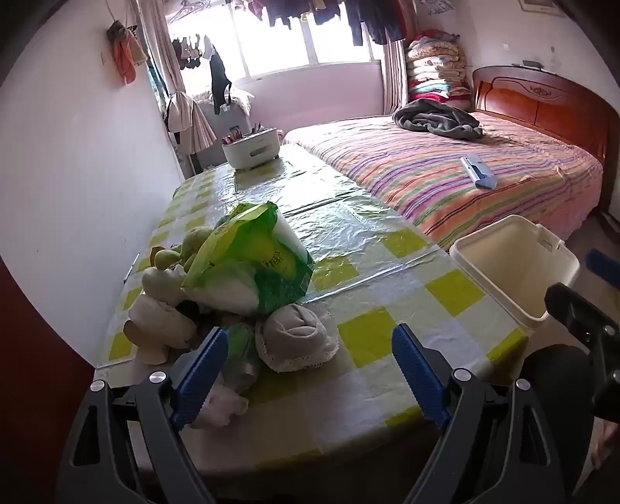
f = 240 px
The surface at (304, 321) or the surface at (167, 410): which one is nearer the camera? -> the surface at (167, 410)
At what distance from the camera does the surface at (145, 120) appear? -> 92.4 centimeters
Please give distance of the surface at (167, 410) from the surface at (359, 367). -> 17.2 centimeters
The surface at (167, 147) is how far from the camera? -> 121.6 centimeters
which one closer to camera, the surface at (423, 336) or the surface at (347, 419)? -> the surface at (347, 419)
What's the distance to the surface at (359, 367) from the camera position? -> 19.6 centimeters
